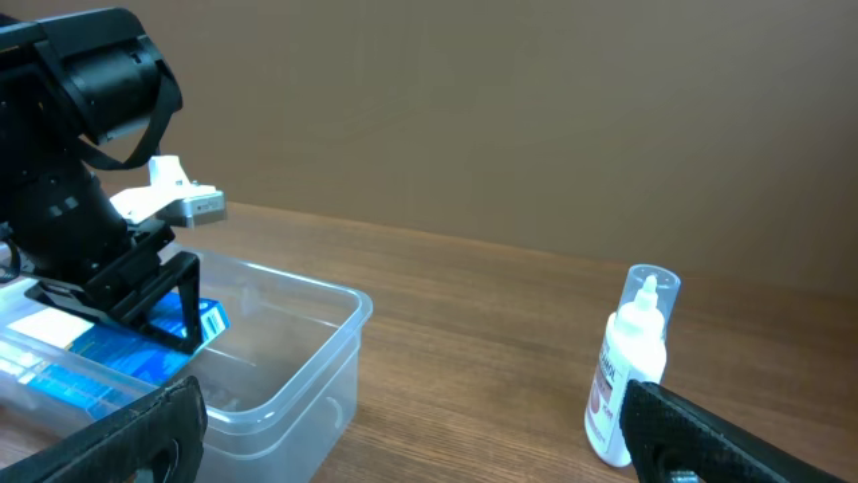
**Question:** which way to nudge the arm for the container at 275,369, left or right
[A] right
[B] left
**Answer:** B

**Question:** What's the forward offset of the container at 275,369 from the fingertips along the tool axis?
[A] 221 mm
[B] 136 mm
**Answer:** A

**Question:** With respect to the gripper, is the bottle located on the left or on the right?
[A] left
[B] right
**Answer:** B

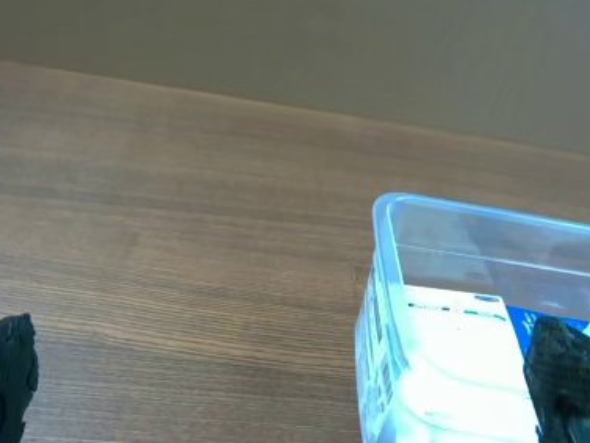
**Question:** which way to nudge the arm for the container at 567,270, left or right
[A] right
[B] left
**Answer:** A

**Question:** What's the forward offset of the container from the fingertips along the tool axis?
[A] 191 mm
[B] 97 mm
**Answer:** A

